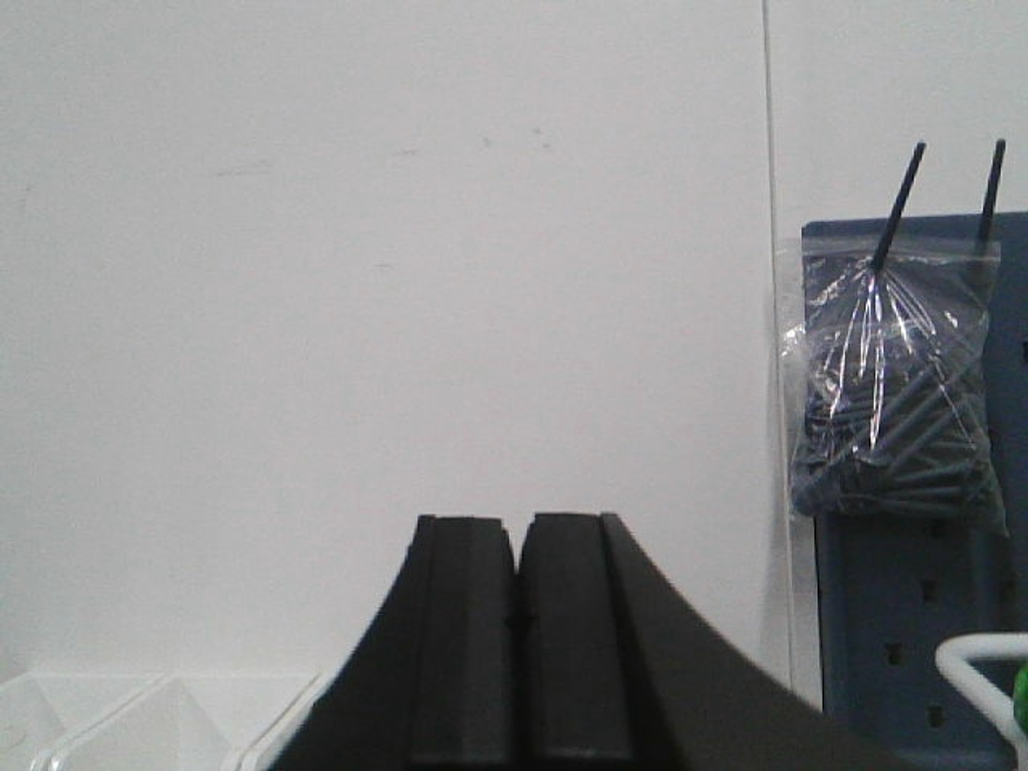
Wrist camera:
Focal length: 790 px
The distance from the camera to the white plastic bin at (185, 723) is 80.0 cm.
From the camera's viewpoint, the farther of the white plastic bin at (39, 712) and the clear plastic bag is the white plastic bin.
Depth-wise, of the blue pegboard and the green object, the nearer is the green object.
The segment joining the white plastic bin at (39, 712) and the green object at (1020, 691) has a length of 86.7 cm.
